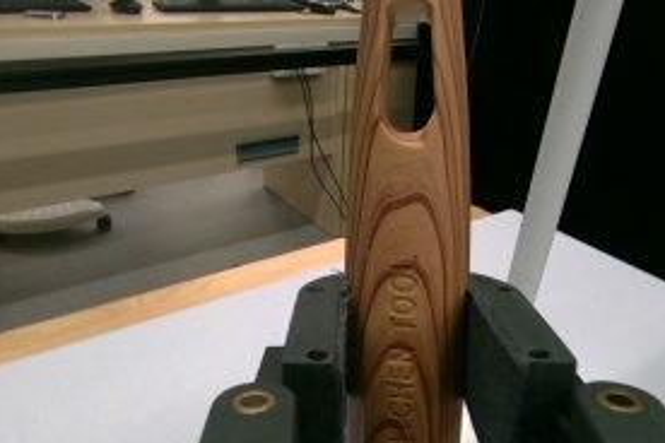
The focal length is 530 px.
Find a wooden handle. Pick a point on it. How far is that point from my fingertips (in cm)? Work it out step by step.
Where the fingertips would meet: at (394, 323), depth ≈ 11.4 cm
Wooden handle: at (408, 232), depth ≈ 9.3 cm
Forward = object depth - fingertip depth = 9.3 - 11.4 = -2.1 cm
Right of the fingertips ≈ 0.1 cm
Down from the fingertips ≈ -1.8 cm
Total distance = √(forward² + right² + down²) = √((-2.1)² + 0.1² + (-1.8)²) = 2.8 cm
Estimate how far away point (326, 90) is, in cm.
160.3
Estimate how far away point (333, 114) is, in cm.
165.8
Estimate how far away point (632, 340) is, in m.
0.481
